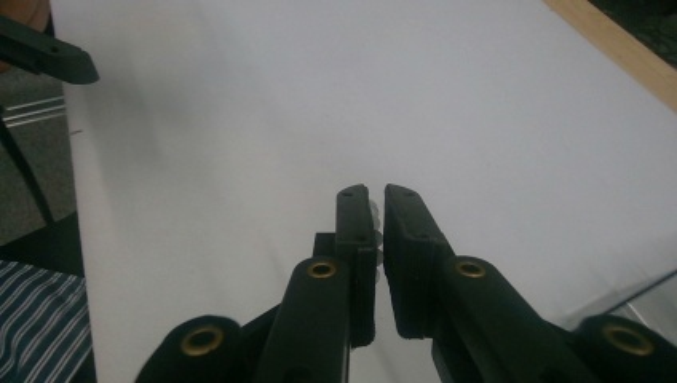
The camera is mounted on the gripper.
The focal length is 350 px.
<question>Distance of the spot at <238, 209> from the lens in metres?</question>
<answer>0.241</answer>
<question>What's the camera depth reading for the spot at <460, 18> in metres?</question>
<answer>0.380</answer>
<question>Tell me if the spot at <399, 177> is farther away than the spot at <47, 246>. True or false?</question>
<answer>False.</answer>
